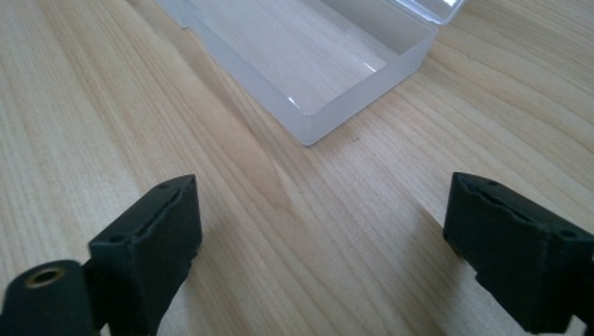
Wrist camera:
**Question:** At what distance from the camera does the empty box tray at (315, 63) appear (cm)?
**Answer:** It's roughly 13.8 cm from the lens.

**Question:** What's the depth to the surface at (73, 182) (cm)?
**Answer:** Somewhere near 10.9 cm.

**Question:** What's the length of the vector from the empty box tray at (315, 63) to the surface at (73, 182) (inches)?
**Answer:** 4.2 in or so.

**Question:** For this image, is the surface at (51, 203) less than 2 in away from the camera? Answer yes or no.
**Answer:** No

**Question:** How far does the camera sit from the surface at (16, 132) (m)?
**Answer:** Maybe 0.119 m.

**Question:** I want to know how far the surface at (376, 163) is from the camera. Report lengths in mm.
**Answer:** It's 113 mm away.

